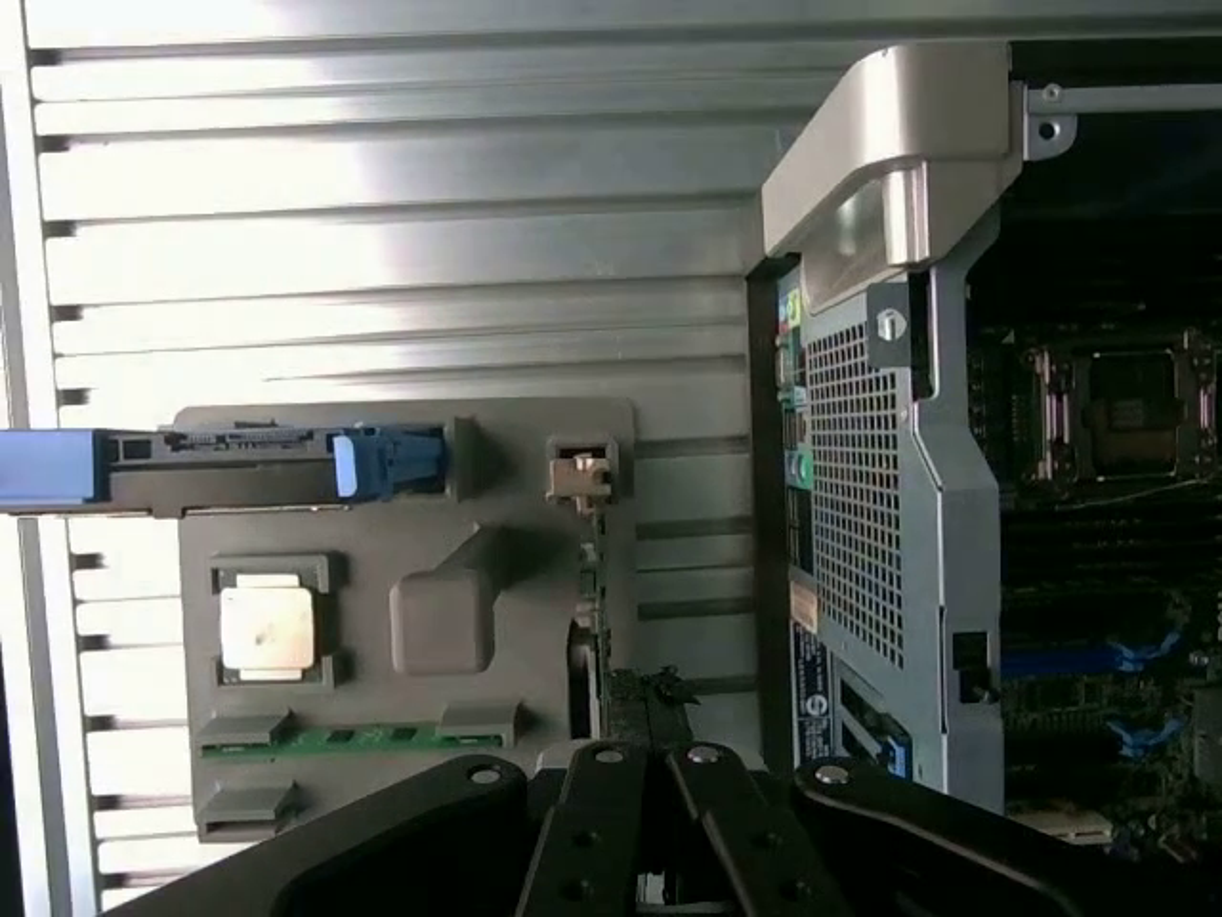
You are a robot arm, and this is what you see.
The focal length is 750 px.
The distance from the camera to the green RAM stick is thirty-five centimetres.
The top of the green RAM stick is three centimetres above the table.
